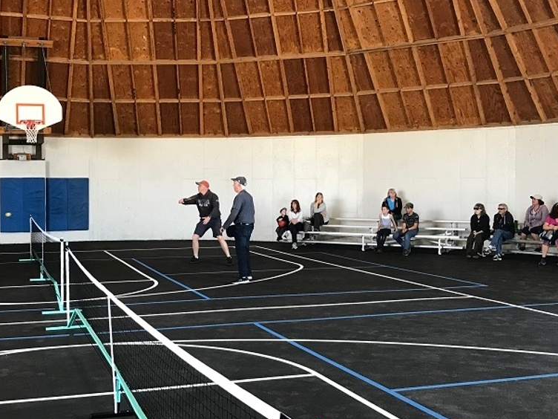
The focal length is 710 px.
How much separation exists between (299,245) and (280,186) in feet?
9.41

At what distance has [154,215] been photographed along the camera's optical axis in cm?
2553

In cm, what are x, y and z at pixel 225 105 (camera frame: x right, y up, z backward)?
(-191, 366, -2493)

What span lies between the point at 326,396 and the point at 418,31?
1622 cm

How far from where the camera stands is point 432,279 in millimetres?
15825

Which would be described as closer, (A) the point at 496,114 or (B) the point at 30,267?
(B) the point at 30,267

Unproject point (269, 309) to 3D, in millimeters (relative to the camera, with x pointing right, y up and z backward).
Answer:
(-163, -1675, -11941)

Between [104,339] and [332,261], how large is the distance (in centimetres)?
1063

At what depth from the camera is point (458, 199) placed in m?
22.9

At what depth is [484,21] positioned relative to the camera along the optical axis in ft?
66.0

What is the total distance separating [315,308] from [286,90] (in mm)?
13276

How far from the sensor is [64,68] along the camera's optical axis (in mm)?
23464

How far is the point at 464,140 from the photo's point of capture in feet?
74.3

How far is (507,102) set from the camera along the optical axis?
21.3 m

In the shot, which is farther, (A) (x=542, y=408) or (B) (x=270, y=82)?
(B) (x=270, y=82)

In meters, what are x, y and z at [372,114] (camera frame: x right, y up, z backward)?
(3.12, 3.17, -23.99)

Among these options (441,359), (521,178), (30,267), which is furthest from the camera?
(521,178)

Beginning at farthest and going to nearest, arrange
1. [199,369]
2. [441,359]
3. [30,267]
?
1. [30,267]
2. [441,359]
3. [199,369]

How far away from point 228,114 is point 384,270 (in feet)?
33.2

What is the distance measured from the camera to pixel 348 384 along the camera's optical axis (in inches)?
299

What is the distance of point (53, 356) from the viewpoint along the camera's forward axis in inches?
335

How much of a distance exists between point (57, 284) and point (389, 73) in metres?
13.5
